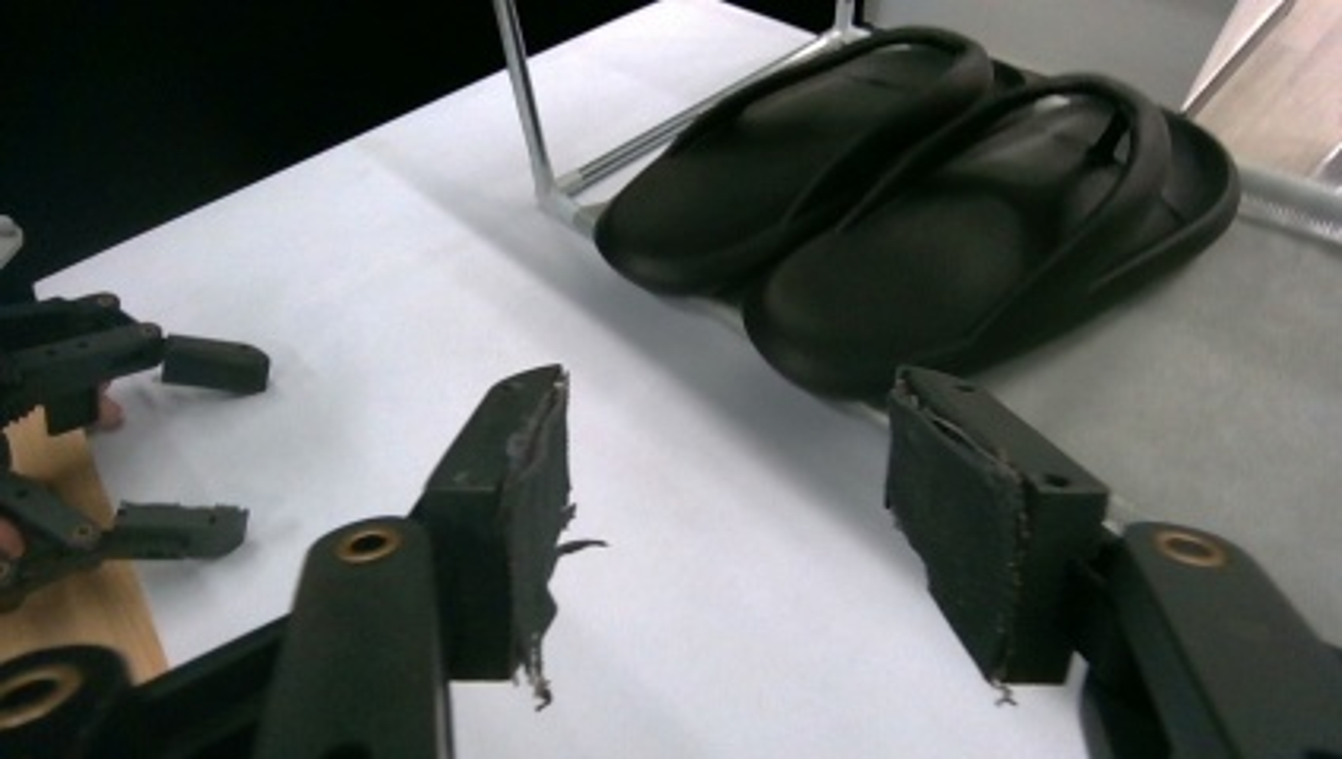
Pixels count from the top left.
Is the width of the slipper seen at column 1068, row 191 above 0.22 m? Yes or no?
No
